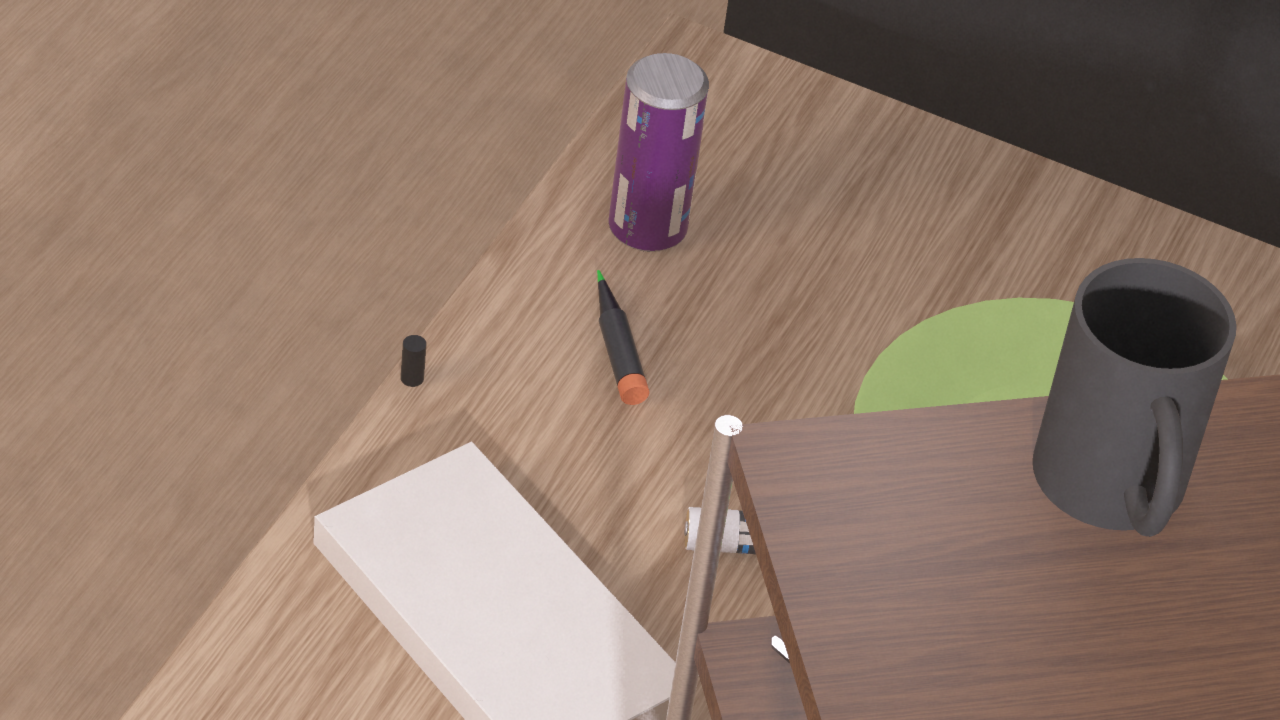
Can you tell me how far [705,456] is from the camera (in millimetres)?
2076

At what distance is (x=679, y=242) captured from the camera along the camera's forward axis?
2201 mm

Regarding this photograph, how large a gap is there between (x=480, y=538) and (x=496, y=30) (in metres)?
1.388

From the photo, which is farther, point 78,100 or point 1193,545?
point 78,100

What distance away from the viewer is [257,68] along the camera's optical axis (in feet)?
10.564

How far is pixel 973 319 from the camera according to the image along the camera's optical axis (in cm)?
215.4

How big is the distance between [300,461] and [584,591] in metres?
0.952

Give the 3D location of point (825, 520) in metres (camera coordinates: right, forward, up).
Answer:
(0.081, 1.459, -0.070)

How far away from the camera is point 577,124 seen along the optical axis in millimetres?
3209

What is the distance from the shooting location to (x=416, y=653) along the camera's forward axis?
193.3 centimetres

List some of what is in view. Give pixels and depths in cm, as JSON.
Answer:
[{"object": "mug", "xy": [1128, 410], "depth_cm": 141.9}, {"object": "cap", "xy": [413, 360], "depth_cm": 207.5}]

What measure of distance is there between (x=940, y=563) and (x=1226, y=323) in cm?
16.1

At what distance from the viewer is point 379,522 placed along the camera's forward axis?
6.486 ft

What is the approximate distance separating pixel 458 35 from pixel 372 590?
141.0cm

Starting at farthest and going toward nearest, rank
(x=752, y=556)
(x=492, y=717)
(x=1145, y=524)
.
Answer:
(x=752, y=556)
(x=492, y=717)
(x=1145, y=524)

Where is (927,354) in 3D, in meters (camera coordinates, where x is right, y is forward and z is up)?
(0.184, 2.133, 0.004)

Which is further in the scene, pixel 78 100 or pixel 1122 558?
pixel 78 100

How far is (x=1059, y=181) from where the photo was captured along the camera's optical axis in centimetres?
228.8
